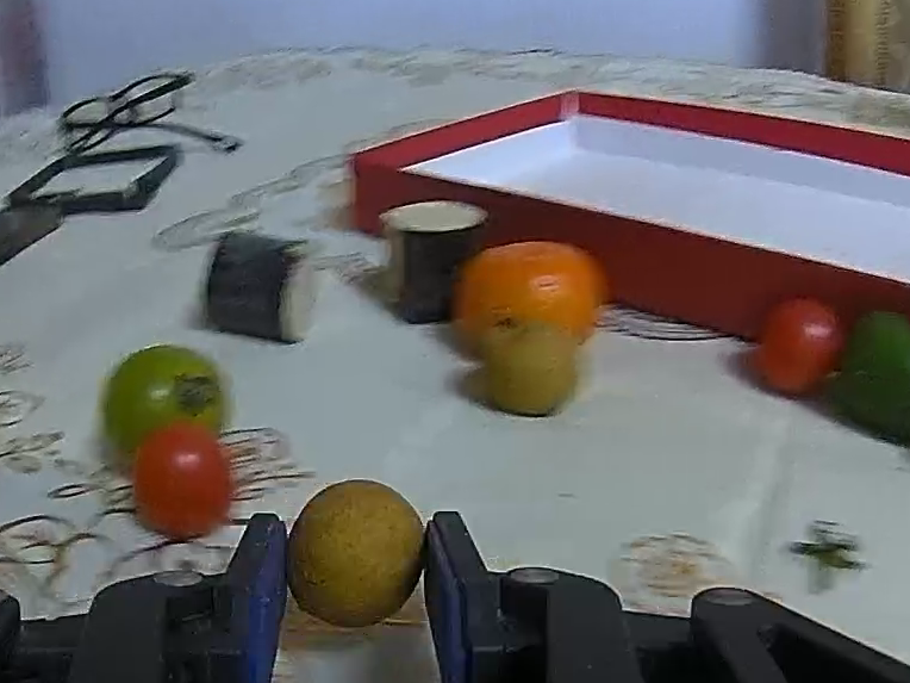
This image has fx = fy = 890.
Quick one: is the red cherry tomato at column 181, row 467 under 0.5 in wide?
no
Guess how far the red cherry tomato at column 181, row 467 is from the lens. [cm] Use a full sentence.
The z-distance from the camera to the red cherry tomato at column 181, row 467 is 20 cm.
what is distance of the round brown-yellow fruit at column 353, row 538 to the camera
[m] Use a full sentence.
The round brown-yellow fruit at column 353, row 538 lies at roughly 0.13 m from the camera.
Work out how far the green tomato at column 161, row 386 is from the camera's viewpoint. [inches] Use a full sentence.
Looking through the camera, the green tomato at column 161, row 386 is about 9 in away.
